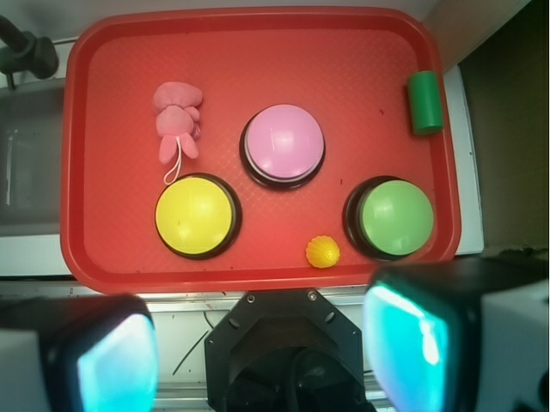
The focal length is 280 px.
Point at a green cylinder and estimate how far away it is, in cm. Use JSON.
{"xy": [424, 101], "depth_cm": 27.7}
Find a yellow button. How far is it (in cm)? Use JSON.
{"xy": [197, 215], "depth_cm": 25.3}
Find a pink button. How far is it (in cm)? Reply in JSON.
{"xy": [284, 144], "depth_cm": 26.4}
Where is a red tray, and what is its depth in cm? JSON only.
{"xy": [112, 249], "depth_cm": 28.3}
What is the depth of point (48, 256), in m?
0.284
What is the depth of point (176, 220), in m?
0.253
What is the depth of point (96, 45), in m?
0.295
